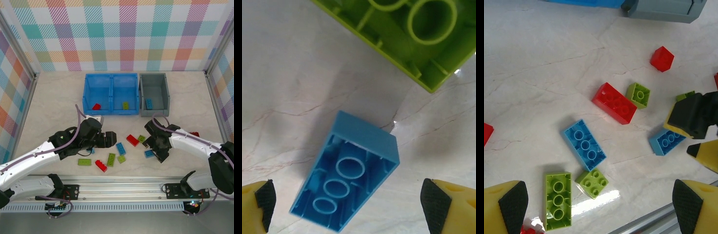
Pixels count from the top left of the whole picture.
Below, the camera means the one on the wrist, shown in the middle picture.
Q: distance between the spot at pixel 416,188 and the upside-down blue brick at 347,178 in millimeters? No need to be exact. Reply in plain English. About 50 mm, straight-line.
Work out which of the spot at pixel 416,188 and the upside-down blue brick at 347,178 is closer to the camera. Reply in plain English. Looks like the upside-down blue brick at 347,178.
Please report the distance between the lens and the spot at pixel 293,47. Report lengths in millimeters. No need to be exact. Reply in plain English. Roughly 83 mm.
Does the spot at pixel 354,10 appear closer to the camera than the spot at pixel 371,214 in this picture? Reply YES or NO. YES
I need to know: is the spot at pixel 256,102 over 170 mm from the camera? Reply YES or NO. NO
